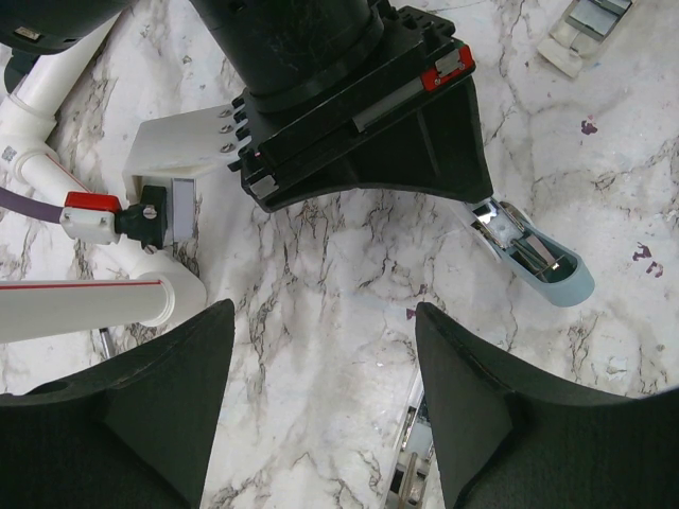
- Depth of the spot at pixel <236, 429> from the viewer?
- 11.4 inches
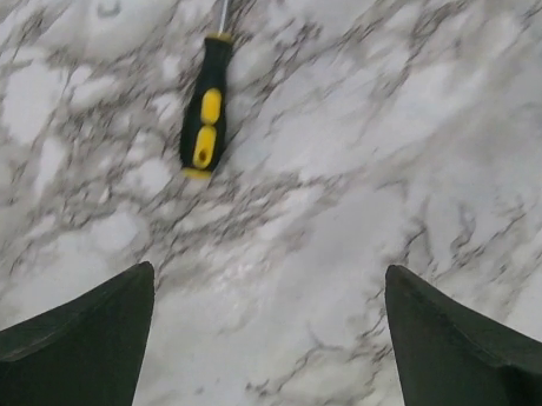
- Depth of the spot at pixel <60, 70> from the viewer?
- 12.1 inches
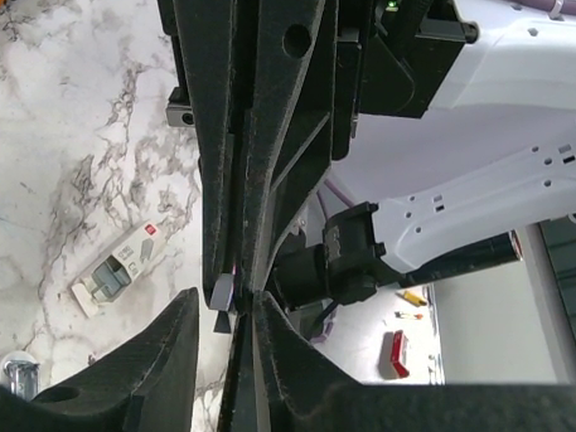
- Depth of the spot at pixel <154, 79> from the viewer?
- 20.4 inches
